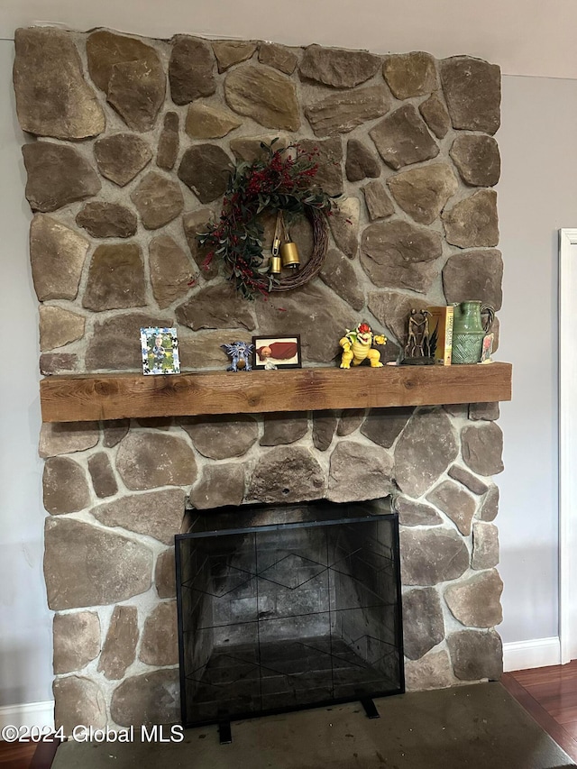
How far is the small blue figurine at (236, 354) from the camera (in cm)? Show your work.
Endpoints: (220, 346), (253, 346)
Physical size ~ 11.4 cm
Size in the image = 253 - 220 = 33 px
Focal length ~ 550 px
Depth = focal length * physical size / size in the image = 550 * 11.4 / 33 = 190.0 cm
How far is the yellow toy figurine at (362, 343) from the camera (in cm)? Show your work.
Endpoints: (338, 343), (386, 342)
Physical size ~ 16.8 cm
Size in the image = sqrt((386 - 338)**2 + (343 - 342)**2) = 48 px
Depth = focal length * physical size / size in the image = 550 * 16.8 / 48 = 192.5 cm
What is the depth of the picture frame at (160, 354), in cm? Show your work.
Endpoints: (160, 327), (160, 374)
Physical size ~ 15.5 cm
Size in the image = 374 - 327 = 47 px
Depth = focal length * physical size / size in the image = 550 * 15.5 / 47 = 181.4 cm
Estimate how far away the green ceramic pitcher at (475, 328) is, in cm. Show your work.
Endpoints: (474, 300), (471, 364)
Physical size ~ 22.7 cm
Size in the image = sqrt((474 - 471)**2 + (364 - 300)**2) = 64 px
Depth = focal length * physical size / size in the image = 550 * 22.7 / 64 = 195.1 cm
